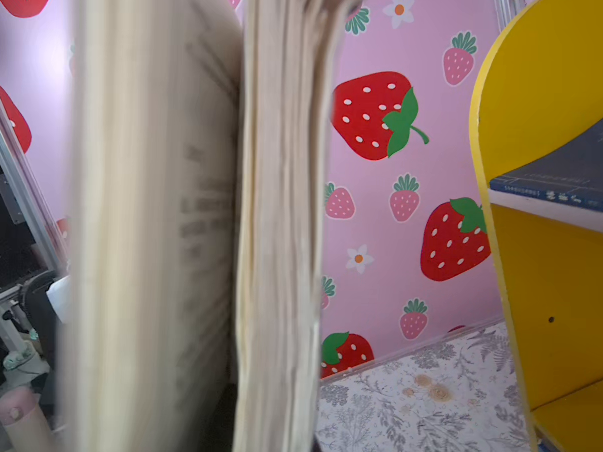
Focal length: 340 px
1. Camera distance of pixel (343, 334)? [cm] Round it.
About 82 cm from the camera.
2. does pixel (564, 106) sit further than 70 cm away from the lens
no
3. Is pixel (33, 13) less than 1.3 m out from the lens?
yes
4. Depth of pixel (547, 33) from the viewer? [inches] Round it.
Depth: 12 in.
